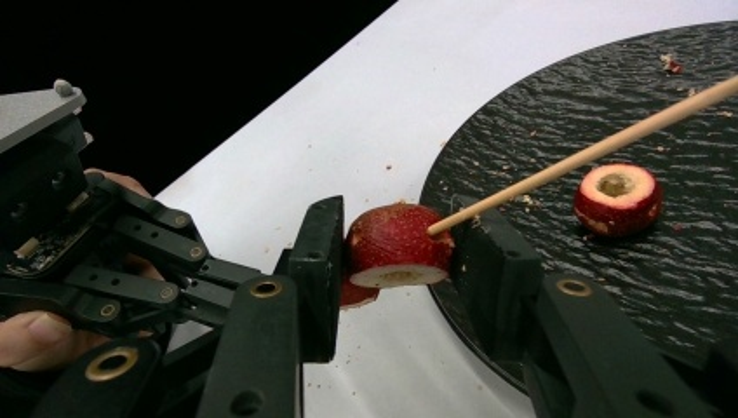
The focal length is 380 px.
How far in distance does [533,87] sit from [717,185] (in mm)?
106

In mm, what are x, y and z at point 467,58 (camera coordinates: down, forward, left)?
(-129, 325, -85)

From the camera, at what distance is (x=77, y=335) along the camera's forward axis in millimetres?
163

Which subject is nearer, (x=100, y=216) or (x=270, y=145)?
(x=100, y=216)

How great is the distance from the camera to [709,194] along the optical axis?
151mm

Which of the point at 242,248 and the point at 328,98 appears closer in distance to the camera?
the point at 242,248

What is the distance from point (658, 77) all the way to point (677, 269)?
11.0 cm

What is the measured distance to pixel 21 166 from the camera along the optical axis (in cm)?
14.7

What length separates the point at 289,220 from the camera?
30.4 centimetres

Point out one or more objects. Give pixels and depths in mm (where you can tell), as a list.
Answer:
- plate (714,253): 137 mm
- skewer (594,152)

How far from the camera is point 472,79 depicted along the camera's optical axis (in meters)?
0.301

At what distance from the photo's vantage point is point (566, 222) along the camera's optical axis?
0.571ft

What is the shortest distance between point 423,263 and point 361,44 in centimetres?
42.4

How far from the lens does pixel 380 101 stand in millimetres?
350

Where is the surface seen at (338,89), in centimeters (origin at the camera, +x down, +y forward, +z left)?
(-12.8, 40.9, 3.2)

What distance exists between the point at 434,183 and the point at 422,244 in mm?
130

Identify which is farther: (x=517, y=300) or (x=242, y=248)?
(x=242, y=248)

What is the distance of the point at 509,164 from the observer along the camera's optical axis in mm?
208
